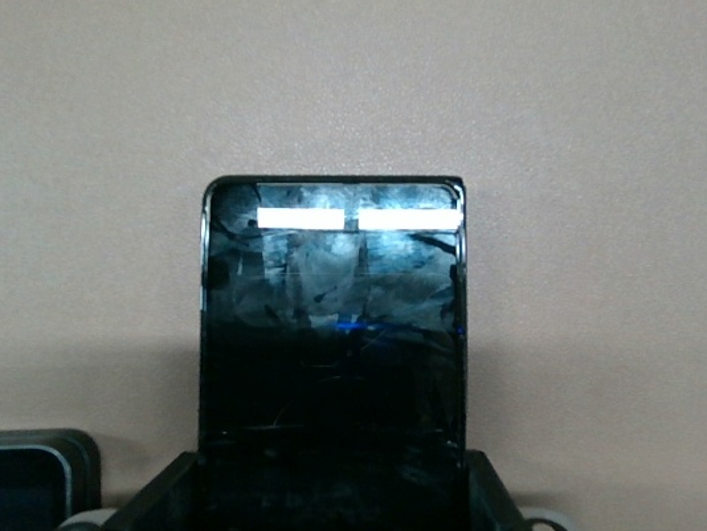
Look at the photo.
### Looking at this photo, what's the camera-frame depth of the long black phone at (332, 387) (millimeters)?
125 mm.

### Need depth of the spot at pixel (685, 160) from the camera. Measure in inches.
5.8 in.

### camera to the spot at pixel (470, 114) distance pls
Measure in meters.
0.148 m.

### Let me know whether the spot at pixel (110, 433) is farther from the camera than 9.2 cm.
Yes.

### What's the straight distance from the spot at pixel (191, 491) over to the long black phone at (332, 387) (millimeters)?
50 mm.

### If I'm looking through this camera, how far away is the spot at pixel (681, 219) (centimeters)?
14.7 cm.

